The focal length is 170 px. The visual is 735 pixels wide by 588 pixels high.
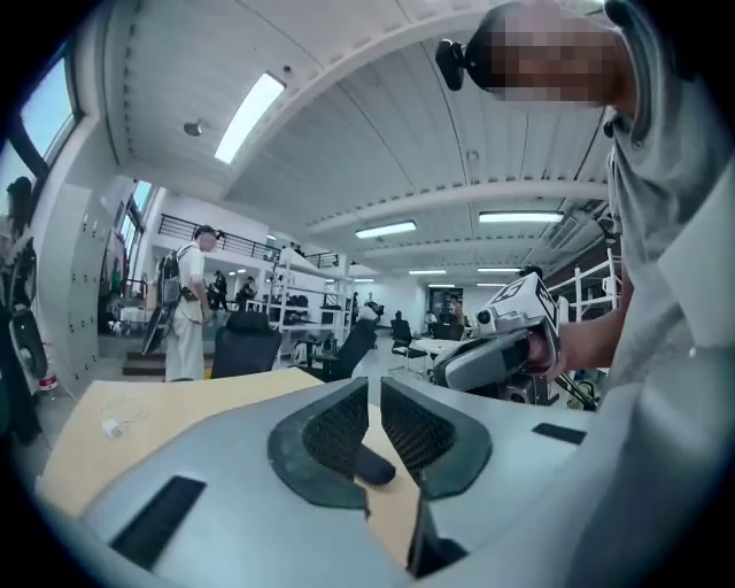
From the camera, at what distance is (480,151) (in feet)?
4.50

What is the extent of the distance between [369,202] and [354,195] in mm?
293

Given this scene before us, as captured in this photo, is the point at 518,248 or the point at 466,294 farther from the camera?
the point at 466,294

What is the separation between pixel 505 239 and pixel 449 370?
14.502 feet

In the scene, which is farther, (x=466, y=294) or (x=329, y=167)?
(x=466, y=294)

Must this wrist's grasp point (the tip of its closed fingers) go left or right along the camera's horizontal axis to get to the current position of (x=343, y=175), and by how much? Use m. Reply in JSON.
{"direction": "left", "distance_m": 0.370}

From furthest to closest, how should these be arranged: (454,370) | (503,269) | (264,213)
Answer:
(503,269), (264,213), (454,370)

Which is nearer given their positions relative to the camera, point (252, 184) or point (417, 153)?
point (417, 153)

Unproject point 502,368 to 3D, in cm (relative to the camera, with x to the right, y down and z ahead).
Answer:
(12.0, 6.8, 12.9)

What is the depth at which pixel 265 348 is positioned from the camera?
3.776 feet

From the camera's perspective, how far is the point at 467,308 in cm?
507.4

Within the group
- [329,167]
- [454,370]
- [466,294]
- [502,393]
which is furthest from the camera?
[466,294]

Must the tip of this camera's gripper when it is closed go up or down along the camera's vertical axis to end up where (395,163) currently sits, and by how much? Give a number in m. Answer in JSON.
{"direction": "up", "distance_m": 1.639}

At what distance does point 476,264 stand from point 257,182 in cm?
568.7

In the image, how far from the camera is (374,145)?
1.57m

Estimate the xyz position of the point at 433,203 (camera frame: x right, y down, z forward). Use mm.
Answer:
(915, -1306, 2283)

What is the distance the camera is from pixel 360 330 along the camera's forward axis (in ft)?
6.08

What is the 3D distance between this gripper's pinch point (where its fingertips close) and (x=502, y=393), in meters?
0.17

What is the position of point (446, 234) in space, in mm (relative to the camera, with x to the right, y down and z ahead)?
(1671, -1300, 3560)

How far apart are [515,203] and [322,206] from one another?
126.43 inches

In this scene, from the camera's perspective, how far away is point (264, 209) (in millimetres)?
2941

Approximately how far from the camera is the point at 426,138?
1.39m

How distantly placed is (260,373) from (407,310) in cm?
477.1

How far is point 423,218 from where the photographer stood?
3.04 m

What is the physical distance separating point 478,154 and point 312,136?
181.6 centimetres

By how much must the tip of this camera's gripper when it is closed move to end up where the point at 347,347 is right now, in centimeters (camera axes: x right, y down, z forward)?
(-24.8, 50.8, 164.1)

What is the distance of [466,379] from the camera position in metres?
0.13
